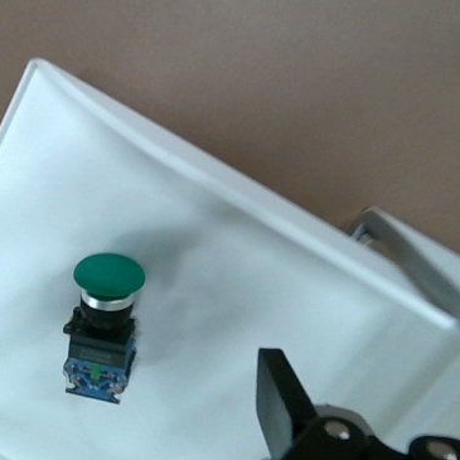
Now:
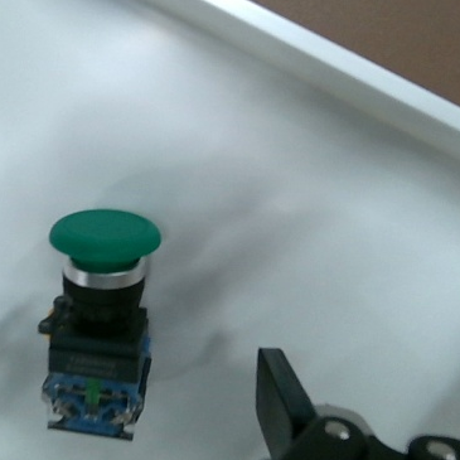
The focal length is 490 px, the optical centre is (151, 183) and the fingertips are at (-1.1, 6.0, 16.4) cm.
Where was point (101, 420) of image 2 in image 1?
[100, 389]
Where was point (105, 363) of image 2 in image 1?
[104, 355]
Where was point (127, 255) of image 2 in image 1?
[123, 291]
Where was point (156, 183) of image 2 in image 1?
[146, 239]
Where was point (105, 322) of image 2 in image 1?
[106, 329]
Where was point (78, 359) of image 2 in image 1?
[87, 351]
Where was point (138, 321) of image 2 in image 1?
[127, 329]
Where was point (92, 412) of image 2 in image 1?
[94, 384]
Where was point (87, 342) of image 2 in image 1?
[93, 341]
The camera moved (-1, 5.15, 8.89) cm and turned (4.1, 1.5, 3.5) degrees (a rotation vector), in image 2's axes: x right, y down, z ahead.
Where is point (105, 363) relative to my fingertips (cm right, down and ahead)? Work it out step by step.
Same point in image 1: (104, 355)
Lens distortion: small
Corrected for the turn = (104, 355) rotated by (-4.1, -1.5, -3.5) degrees = (102, 399)
Disparity in y = 399 - 363 = 36 px
Pixels from centre = 399 - 183 = 216 px
Depth = (focal length × move down - pixels from centre × move ahead) / disparity = (490 × 5.15 - 216 × 8.89) / 36 = (2523.5 - 1920.24) / 36 = 603.26 / 36 = 16.8 cm
Right of the camera = (x - centre x) × depth / focal length = (105 - 151) × 16.8 / 490 = -1.6 cm
Down from the camera = (y - centre y) × depth / focal length = (363 - 183) × 16.8 / 490 = 6.2 cm
From the fingertips = (right, down, depth) - fingertips = (-1.6, 6.2, 16.8) - (-1.1, 6.0, 16.4) = (-0.5, 0.2, 0.4) cm
Is that point where the fingertips would close? yes
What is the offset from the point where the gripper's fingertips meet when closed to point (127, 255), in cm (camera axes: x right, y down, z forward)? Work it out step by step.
Same point in image 1: (123, 291)
Lens distortion: small
Corrected for the turn = (123, 291) rotated by (-4.1, -1.5, -3.5) degrees = (117, 331)
Disparity in y = 331 - 255 = 76 px
Pixels from centre = 331 - 183 = 148 px
Depth = (focal length × move down - pixels from centre × move ahead) / disparity = (490 × 5.15 - 148 × 8.89) / 76 = (2523.5 - 1315.72) / 76 = 1207.78 / 76 = 15.9 cm
Right of the camera = (x - centre x) × depth / focal length = (127 - 151) × 15.9 / 490 = -0.8 cm
Down from the camera = (y - centre y) × depth / focal length = (255 - 183) × 15.9 / 490 = 2.3 cm
From the fingertips = (right, down, depth) - fingertips = (-0.8, 2.3, 15.9) - (-1.1, 6.0, 16.4) = (0.3, -3.7, -0.5) cm
Is that point where the fingertips would close? no
